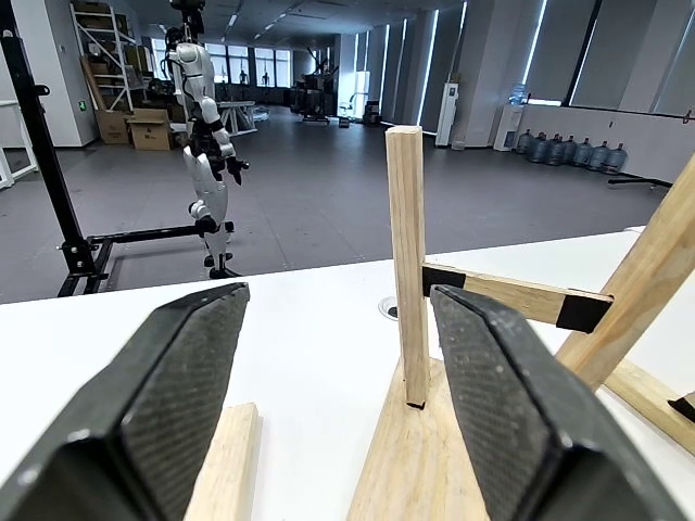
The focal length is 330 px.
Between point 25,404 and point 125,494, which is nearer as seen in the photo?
point 125,494

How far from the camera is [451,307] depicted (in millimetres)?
86

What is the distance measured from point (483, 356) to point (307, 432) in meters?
0.243

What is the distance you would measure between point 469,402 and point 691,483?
0.335 m

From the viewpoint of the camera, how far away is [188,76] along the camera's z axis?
1.280 meters

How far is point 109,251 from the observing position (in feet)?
5.748

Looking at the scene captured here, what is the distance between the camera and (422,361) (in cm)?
26.0

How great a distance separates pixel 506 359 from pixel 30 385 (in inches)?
15.86

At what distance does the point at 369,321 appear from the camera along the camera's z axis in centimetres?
41.3

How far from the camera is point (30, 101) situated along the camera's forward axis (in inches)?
44.81

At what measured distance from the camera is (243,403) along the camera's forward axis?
295mm

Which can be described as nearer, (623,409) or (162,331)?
(162,331)

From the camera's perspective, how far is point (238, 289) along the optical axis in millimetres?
95

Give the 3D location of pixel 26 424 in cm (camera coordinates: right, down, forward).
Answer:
(-26.0, 11.9, 26.3)

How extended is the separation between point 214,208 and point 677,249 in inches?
65.00

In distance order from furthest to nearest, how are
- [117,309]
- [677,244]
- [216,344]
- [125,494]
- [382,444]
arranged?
[117,309]
[382,444]
[677,244]
[216,344]
[125,494]

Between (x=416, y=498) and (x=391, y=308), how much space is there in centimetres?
25.1

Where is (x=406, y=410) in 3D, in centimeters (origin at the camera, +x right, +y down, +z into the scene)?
(4.8, 10.8, 26.8)

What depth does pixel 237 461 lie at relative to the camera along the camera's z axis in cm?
23.0

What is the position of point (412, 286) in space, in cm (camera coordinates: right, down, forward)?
(4.7, 0.6, 24.0)

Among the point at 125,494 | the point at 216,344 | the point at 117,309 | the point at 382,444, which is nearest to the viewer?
the point at 125,494

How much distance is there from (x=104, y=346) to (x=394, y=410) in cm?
30.4

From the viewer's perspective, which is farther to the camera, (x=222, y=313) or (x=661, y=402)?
(x=661, y=402)
